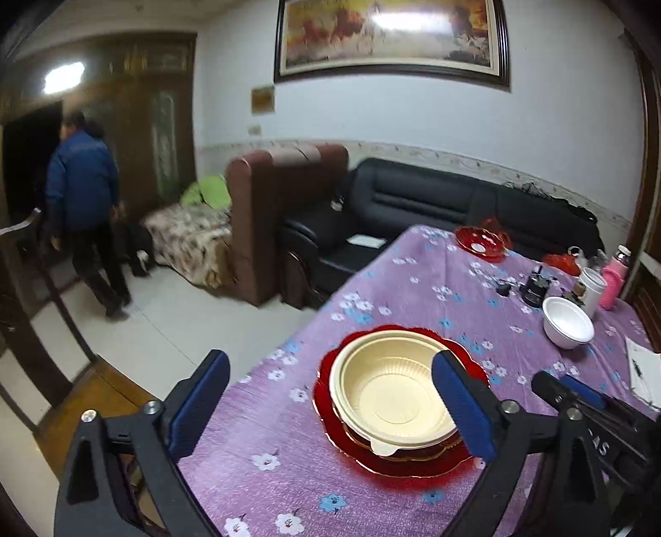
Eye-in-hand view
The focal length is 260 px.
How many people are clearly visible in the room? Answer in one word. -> One
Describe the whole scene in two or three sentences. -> Dark gripper arms with blue pads reach over a table covered in a purple flowered cloth, where a cream bowl sits on a red dish. Behind the table are a black sofa and a brown upholstered piece of furniture, with a framed picture on the white wall above. On the left, a person in a blue jacket is near a wooden doorway.
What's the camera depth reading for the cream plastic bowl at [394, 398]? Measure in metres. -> Seen from the camera, the cream plastic bowl at [394, 398] lies at a depth of 0.26 m.
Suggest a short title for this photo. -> Robot gripper at a dining table
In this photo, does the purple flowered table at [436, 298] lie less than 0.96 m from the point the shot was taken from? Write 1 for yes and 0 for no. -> 1
